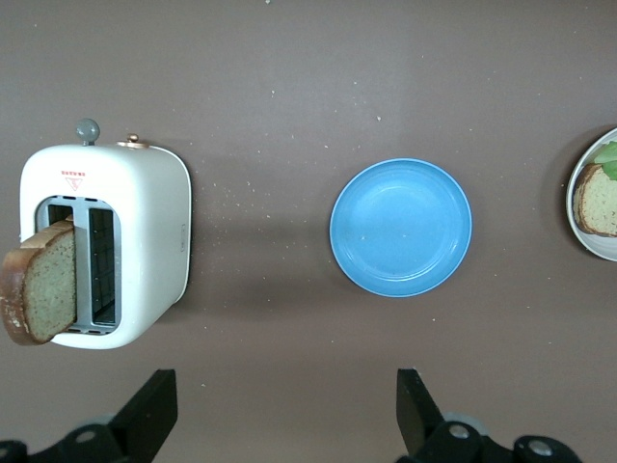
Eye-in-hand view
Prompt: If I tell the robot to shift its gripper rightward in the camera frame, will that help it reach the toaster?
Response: no

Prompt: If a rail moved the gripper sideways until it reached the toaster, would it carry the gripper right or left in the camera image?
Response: left

